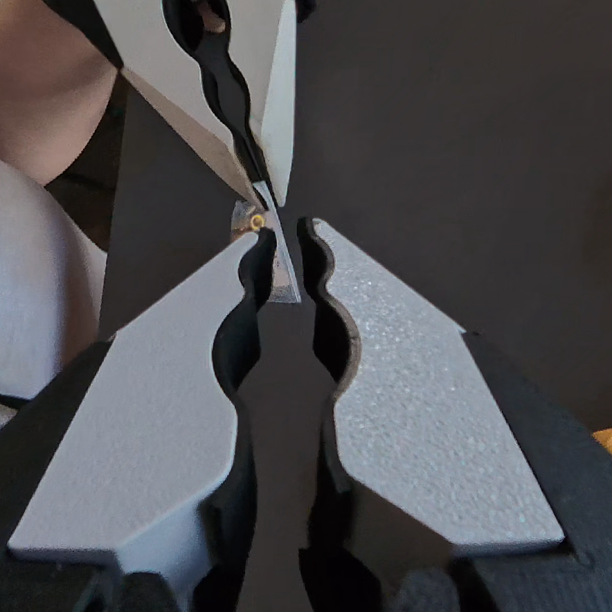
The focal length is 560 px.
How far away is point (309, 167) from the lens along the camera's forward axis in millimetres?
231

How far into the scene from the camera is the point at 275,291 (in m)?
0.174

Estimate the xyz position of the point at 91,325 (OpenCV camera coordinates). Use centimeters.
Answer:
(-11.0, 0.9, 28.2)

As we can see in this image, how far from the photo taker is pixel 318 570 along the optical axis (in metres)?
0.182

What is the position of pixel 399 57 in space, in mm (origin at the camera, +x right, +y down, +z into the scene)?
(38, -105, 231)

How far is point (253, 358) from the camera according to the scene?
0.113 meters

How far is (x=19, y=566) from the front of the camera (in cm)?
6.3

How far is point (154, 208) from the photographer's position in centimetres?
25.6

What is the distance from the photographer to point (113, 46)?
171mm

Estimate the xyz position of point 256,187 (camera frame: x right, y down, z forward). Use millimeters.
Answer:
(-17, -39, 180)

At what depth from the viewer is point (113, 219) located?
263 millimetres

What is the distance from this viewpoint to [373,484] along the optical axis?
0.237ft
